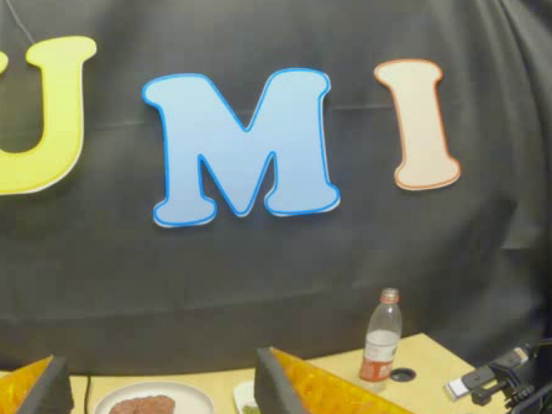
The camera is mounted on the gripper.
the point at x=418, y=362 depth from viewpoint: 78.5 centimeters
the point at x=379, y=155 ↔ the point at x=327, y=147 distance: 13.3 centimeters
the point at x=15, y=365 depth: 66.5 centimeters
